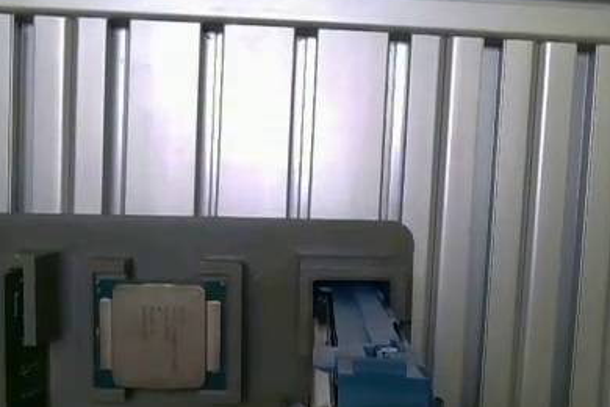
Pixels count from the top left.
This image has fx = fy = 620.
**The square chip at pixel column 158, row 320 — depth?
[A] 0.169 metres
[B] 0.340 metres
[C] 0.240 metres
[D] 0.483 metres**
C

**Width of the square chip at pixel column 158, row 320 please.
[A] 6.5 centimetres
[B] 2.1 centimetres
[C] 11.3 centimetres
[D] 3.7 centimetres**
D

